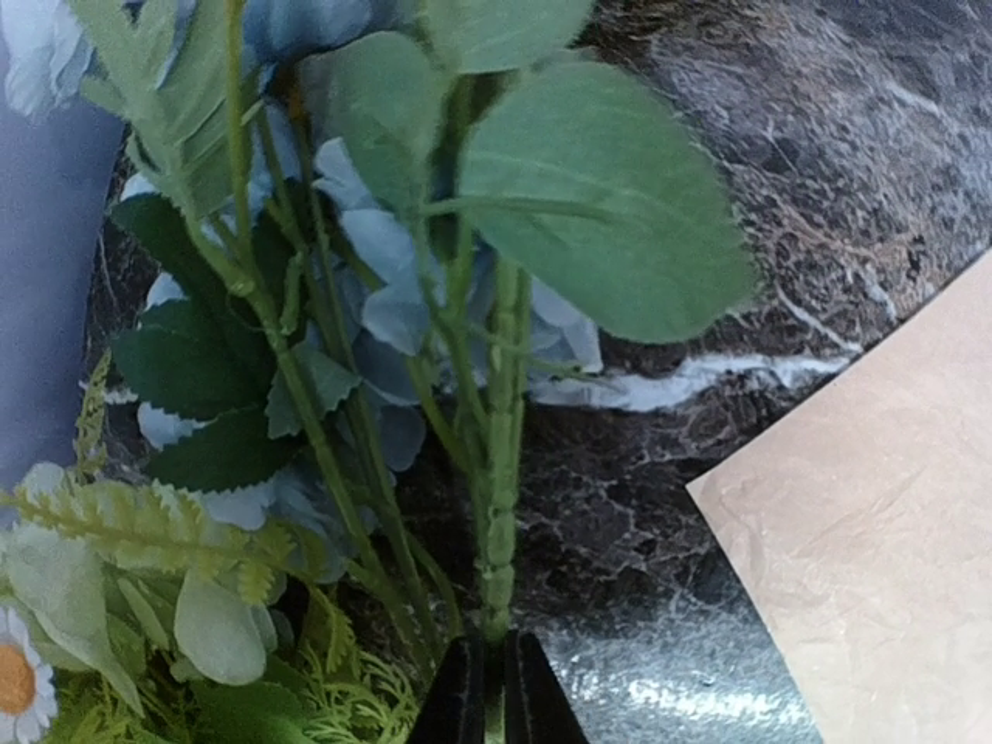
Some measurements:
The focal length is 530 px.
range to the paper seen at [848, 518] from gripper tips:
82 millimetres
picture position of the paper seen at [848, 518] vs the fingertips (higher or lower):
higher
